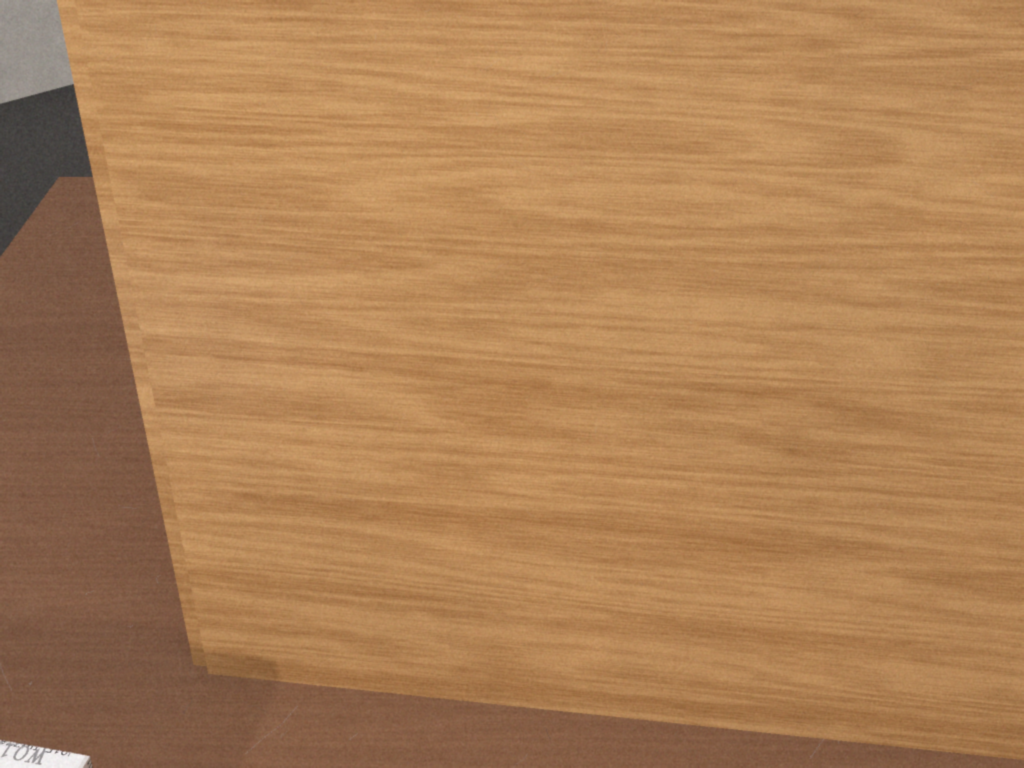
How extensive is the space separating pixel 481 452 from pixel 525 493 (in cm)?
2.0

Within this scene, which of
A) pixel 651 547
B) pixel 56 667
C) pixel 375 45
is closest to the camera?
pixel 375 45

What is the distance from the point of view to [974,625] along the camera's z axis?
421mm

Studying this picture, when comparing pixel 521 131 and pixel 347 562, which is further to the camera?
pixel 347 562

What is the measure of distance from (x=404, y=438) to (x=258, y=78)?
0.121 meters

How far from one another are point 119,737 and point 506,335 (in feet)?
0.686

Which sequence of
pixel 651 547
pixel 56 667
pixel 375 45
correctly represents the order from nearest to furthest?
1. pixel 375 45
2. pixel 651 547
3. pixel 56 667

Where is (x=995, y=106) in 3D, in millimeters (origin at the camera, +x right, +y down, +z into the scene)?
(120, -69, 328)

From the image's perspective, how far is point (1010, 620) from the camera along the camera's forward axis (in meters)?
0.418

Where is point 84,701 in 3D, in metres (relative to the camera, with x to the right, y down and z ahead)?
(-0.155, 0.115, 0.478)

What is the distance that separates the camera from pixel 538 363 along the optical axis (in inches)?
15.39

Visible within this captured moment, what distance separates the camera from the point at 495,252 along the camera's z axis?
373 millimetres

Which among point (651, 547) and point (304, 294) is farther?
point (651, 547)

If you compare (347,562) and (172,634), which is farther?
(172,634)

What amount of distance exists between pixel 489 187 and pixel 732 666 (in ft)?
0.624

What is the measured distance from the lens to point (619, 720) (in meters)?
0.467

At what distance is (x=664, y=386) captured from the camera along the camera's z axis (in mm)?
389

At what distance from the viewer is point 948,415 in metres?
0.380

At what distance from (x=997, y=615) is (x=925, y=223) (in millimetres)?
142

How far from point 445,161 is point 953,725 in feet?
0.848

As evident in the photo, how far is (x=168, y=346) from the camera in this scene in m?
0.408

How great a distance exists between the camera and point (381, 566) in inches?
17.55

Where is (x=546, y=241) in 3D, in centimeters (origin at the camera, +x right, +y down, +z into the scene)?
(1.0, -4.0, 36.8)
